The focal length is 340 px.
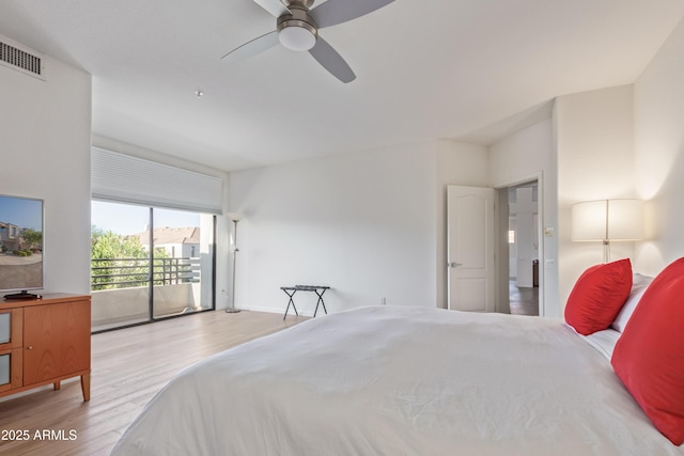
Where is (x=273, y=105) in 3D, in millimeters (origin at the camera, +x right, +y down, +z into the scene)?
(-724, -1290, 3594)

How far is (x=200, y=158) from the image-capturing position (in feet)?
18.6

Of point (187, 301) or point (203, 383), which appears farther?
point (187, 301)

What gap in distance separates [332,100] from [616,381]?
3152 mm

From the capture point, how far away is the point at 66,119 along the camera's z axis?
2875mm

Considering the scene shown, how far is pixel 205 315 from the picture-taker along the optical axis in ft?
18.8

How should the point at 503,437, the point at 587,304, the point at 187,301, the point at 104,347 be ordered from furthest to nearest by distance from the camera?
the point at 187,301 > the point at 104,347 > the point at 587,304 > the point at 503,437

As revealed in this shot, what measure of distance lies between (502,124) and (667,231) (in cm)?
213

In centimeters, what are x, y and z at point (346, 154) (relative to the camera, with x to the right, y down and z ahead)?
(8, -117, 542)

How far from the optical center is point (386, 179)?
16.8 ft

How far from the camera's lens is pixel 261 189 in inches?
245

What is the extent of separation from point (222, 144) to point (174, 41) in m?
2.46

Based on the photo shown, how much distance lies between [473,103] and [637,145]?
1.46m

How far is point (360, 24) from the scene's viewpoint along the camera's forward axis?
2.34 meters

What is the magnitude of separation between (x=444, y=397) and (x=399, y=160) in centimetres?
428

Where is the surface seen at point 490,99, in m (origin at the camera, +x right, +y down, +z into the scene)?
(1.50, -1.30, 3.48)

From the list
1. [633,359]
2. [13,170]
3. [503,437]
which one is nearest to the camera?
[503,437]

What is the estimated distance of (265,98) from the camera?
344 centimetres

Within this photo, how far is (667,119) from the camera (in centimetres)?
247

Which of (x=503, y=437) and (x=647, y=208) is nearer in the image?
(x=503, y=437)

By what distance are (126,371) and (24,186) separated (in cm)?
175

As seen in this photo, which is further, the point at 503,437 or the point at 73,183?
the point at 73,183

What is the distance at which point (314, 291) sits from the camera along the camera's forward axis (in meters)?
5.44
